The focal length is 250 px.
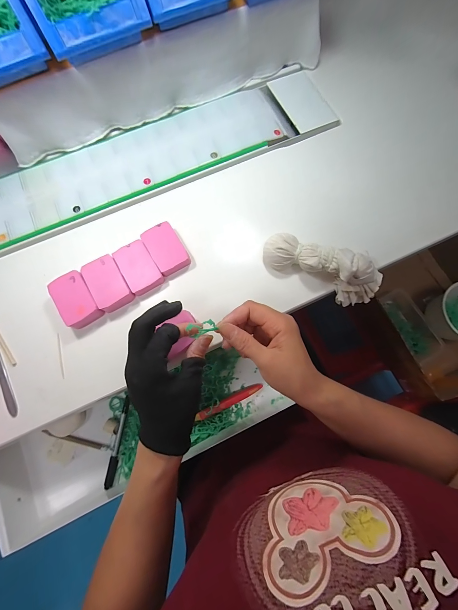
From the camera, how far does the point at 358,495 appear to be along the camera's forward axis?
0.200 m

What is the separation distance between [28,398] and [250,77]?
2.031ft

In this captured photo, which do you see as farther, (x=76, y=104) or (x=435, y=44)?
(x=435, y=44)

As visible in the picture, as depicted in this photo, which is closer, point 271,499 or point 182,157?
point 271,499

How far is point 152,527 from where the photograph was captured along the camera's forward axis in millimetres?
236

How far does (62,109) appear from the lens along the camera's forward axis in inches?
14.26

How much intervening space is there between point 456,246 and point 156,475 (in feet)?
2.477

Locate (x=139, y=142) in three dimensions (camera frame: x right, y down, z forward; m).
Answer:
(-0.148, -0.269, 0.414)

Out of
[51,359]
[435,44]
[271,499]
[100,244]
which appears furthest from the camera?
[435,44]

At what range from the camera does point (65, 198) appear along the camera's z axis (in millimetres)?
385

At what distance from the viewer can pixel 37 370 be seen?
334 millimetres

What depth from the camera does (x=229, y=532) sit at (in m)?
0.207

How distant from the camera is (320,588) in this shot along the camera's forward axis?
154 mm

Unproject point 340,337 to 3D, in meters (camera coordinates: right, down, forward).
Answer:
(0.405, 0.118, 0.915)

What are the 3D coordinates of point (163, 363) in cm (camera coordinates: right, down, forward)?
(-6.0, 5.4, 23.0)

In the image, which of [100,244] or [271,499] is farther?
[100,244]

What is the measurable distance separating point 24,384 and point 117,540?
0.222 metres

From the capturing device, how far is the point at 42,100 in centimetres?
34.6

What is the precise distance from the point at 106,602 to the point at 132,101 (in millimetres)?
612

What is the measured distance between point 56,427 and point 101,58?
538mm

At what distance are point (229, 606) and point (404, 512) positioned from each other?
0.133m

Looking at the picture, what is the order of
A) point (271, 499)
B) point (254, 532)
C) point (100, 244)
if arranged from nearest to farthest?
1. point (254, 532)
2. point (271, 499)
3. point (100, 244)

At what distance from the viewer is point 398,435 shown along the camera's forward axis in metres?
0.253
